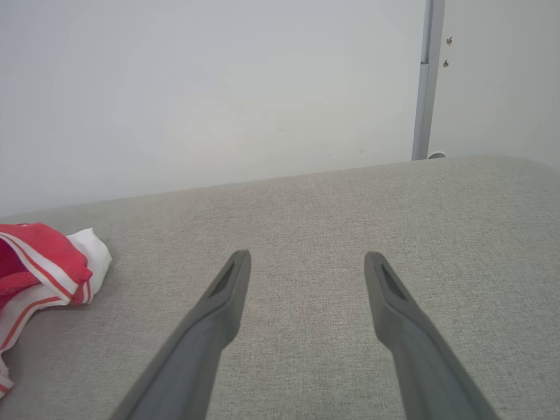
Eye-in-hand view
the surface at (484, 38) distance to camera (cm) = 50
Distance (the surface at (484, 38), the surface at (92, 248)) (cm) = 70
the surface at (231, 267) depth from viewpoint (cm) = 10
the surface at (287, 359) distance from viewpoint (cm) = 20
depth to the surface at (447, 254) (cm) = 25
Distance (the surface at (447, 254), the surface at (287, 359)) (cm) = 16
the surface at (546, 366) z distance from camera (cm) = 17
